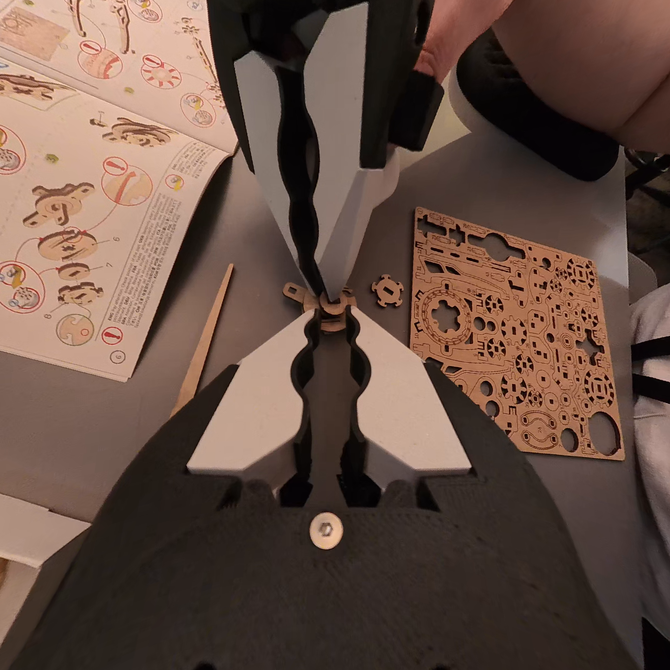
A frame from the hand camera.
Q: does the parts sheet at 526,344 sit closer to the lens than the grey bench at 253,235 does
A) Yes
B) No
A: B
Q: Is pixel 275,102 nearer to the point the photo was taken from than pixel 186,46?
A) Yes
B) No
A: A
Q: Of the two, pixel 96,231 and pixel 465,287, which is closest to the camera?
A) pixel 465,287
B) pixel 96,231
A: B
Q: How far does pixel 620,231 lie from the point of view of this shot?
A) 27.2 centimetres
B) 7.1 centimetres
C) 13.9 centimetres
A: A
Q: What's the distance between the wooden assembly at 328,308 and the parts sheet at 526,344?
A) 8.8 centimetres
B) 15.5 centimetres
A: B
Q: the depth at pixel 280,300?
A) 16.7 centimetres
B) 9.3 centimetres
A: A
